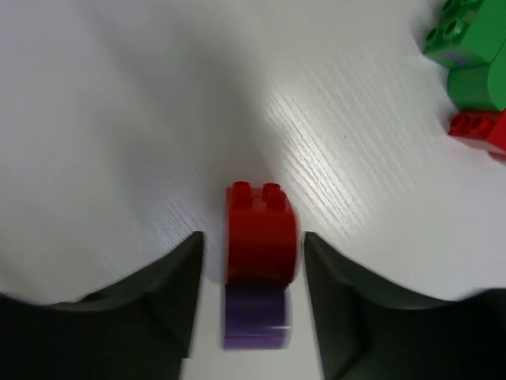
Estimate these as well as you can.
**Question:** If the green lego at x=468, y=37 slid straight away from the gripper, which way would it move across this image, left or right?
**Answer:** Right.

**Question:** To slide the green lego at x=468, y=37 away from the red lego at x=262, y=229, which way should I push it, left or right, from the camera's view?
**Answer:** Right.

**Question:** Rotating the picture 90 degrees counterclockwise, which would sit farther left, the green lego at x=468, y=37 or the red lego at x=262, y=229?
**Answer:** The green lego.

